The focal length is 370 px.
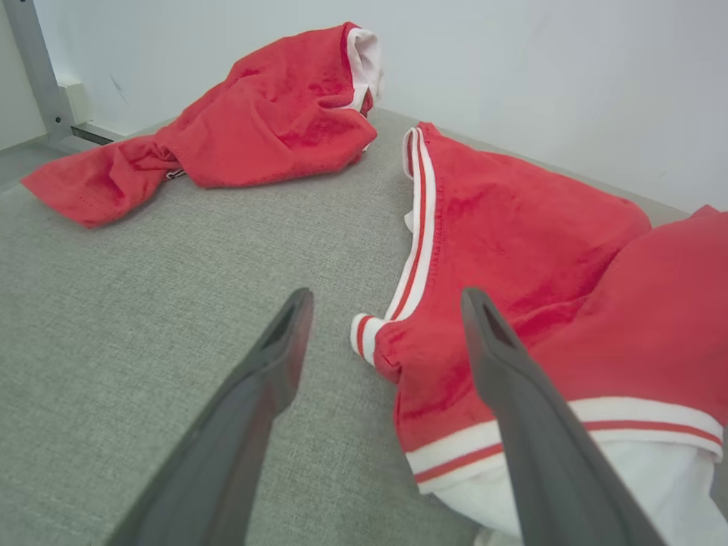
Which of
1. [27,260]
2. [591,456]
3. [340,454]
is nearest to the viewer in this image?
[591,456]

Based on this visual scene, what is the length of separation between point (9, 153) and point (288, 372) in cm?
94.2

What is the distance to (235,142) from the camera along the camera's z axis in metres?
0.28

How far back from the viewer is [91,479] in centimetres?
14.8

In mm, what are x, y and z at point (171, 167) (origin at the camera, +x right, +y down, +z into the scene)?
(-134, -74, 266)

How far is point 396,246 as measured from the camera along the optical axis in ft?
0.81

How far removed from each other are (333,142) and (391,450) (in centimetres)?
22.5

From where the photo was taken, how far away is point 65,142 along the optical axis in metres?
0.78

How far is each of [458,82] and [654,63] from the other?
27.5 centimetres

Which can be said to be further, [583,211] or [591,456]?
[583,211]

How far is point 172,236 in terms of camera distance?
0.752 ft

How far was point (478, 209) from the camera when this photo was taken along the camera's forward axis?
241 mm

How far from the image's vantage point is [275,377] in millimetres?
83

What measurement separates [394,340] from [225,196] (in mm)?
167

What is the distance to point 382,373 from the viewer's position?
0.572ft

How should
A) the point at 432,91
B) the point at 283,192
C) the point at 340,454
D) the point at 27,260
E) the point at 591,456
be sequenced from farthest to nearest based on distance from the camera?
the point at 432,91, the point at 283,192, the point at 27,260, the point at 340,454, the point at 591,456

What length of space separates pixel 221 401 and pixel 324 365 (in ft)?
0.37

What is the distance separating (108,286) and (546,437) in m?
0.22

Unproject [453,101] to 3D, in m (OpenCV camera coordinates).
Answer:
(0.146, -0.282, 0.608)

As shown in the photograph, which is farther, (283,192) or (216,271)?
(283,192)

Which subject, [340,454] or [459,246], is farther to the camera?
[459,246]

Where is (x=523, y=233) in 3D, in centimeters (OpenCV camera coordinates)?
(10.1, -2.5, 23.1)

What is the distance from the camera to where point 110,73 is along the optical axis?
0.78 metres
